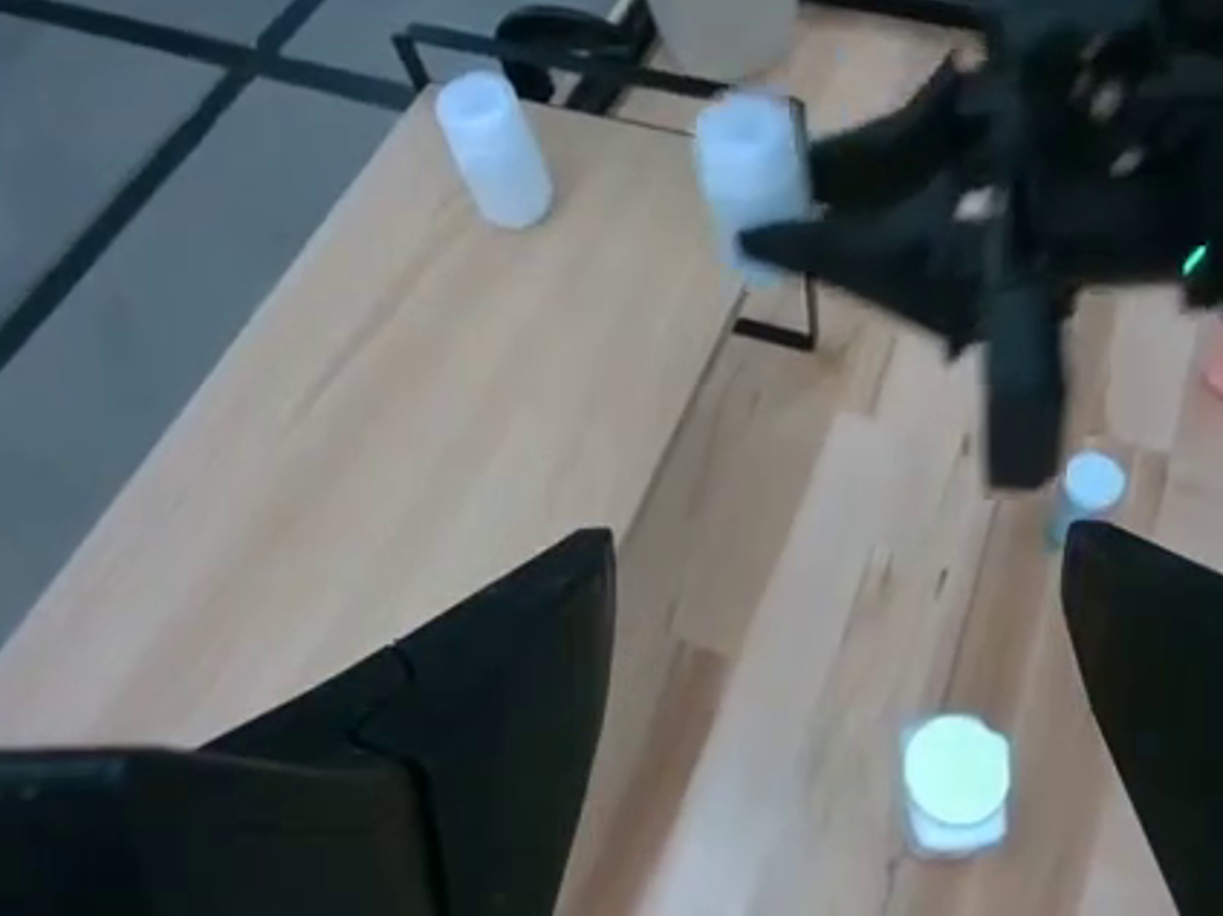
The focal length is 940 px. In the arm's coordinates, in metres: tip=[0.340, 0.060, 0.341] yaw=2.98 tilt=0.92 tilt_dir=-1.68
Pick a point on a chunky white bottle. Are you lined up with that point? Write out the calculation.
Chunky white bottle: pixel (484, 119)
Going straight down, the gripper lands at: (830, 887)
Offset right in the image: about -0.126 m
Offset up in the image: about 0.248 m
Image right, in the arm's axes = (cos(yaw), sin(yaw)) = (cos(2.98), sin(2.98)) = (-0.987, 0.161)
Image up, in the arm's axes = (-sin(yaw), cos(yaw)) = (-0.161, -0.987)
Move = offset right * image right + offset up * image up = -0.126 * (-0.987, 0.161) + 0.248 * (-0.161, -0.987) = (0.084, -0.265) m
New position = tip + move = (0.340, 0.060) + (0.084, -0.265) = (0.424, -0.205) m
Length of the move = sqrt(0.084^2 + (-0.265)^2) = 0.278 m
Lined up (within 0.02 m)? 0.278 >= 0.02, so no
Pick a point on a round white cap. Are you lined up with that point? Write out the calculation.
Round white cap: pixel (958, 755)
Going straight down, the gripper lands at: (830, 887)
Offset right in the image: about 0.049 m
Offset up in the image: about 0.035 m
Image right, in the arm's axes = (cos(yaw), sin(yaw)) = (cos(2.98), sin(2.98)) = (-0.987, 0.161)
Image up, in the arm's axes = (-sin(yaw), cos(yaw)) = (-0.161, -0.987)
Move = offset right * image right + offset up * image up = 0.049 * (-0.987, 0.161) + 0.035 * (-0.161, -0.987) = (-0.054, -0.027) m
New position = tip + move = (0.340, 0.060) + (-0.054, -0.027) = (0.286, 0.033) m
Length of the move = sqrt((-0.054)^2 + (-0.027)^2) = 0.060 m
Lined up (within 0.02 m)? 0.060 >= 0.02, so no
